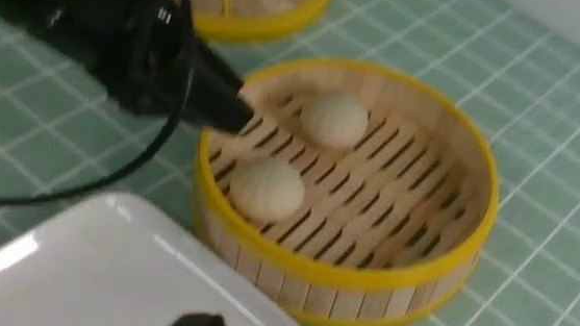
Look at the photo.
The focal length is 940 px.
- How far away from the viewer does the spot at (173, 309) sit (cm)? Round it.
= 66
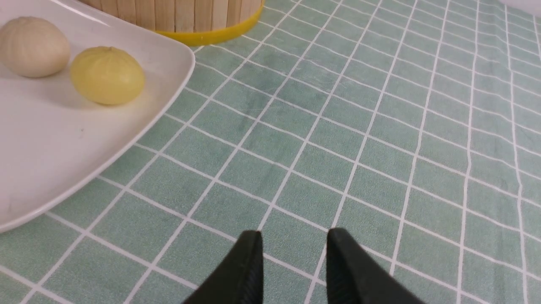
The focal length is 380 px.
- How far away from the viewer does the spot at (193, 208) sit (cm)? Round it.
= 27
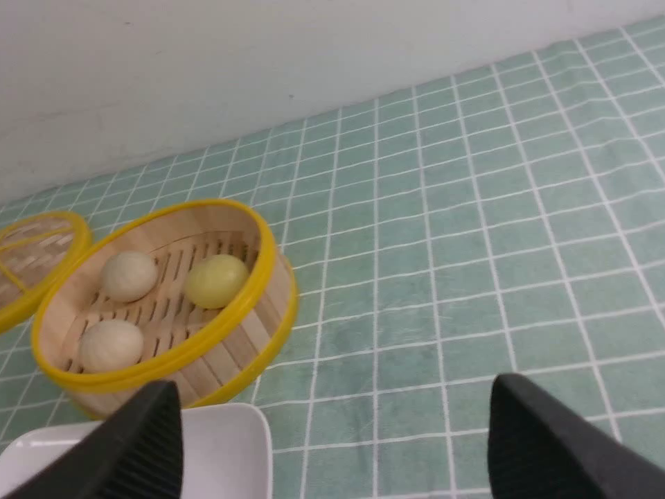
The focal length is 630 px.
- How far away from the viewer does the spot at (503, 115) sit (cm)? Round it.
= 68
